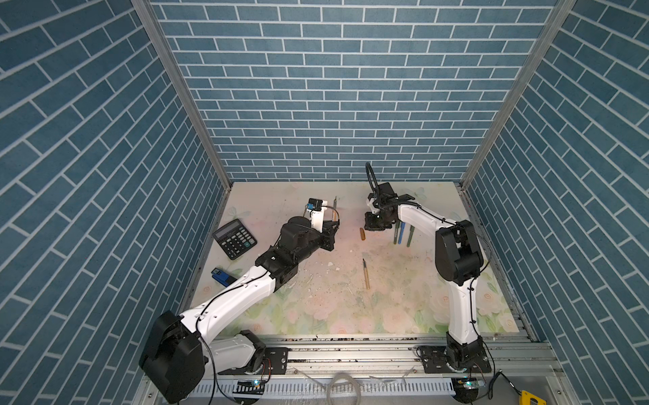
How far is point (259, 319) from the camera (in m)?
0.837
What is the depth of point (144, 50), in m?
0.736
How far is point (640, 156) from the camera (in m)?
0.543
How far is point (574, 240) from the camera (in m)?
0.695
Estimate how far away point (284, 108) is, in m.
0.964
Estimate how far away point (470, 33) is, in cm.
77.5
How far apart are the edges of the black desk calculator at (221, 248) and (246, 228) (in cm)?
12.0
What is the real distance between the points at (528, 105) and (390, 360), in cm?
97.5
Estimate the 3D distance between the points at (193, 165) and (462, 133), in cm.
112.1
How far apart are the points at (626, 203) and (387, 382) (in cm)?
74.5
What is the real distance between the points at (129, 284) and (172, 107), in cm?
59.0
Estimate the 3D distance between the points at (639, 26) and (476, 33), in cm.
35.6
